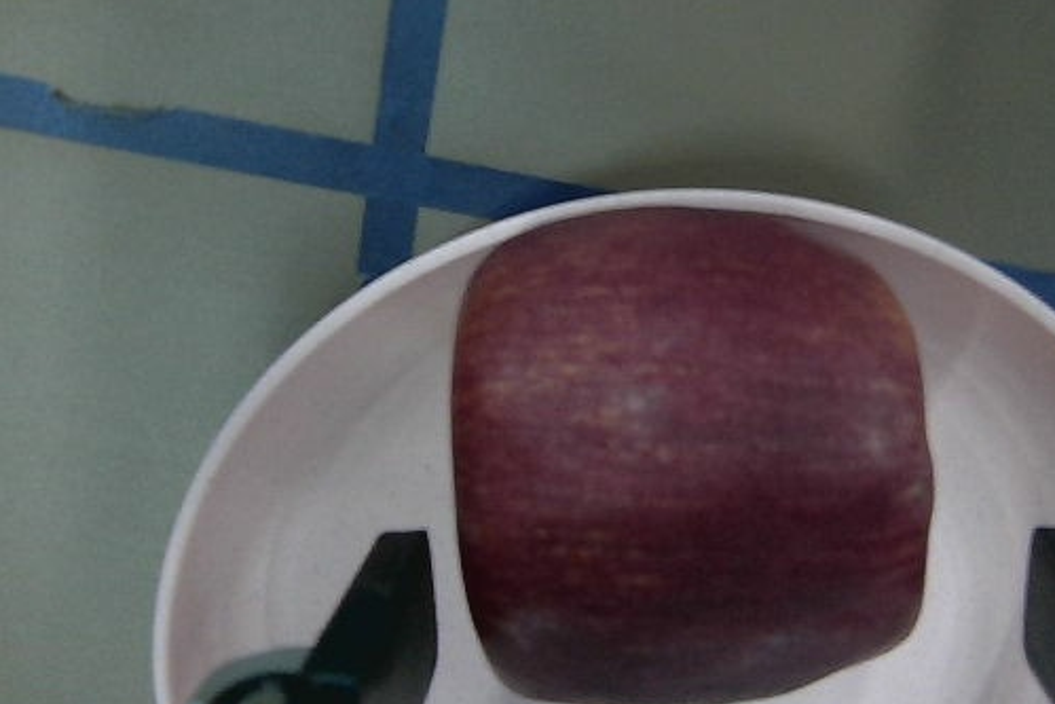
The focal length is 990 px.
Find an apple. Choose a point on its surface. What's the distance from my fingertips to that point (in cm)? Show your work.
Where the fingertips would meet: at (726, 558), depth ~ 15.9 cm
Apple: at (692, 453), depth ~ 11.8 cm
Ahead = object depth - fingertip depth = 11.8 - 15.9 = -4.1 cm
Right of the fingertips ~ -0.7 cm
Down from the fingertips ~ -2.3 cm
Total distance = sqrt(ahead**2 + right**2 + down**2) = sqrt((-4.1)**2 + (-0.7)**2 + (-2.3)**2) = 4.8 cm
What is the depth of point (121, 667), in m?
0.215
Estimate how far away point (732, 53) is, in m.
0.181
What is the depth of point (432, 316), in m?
0.168
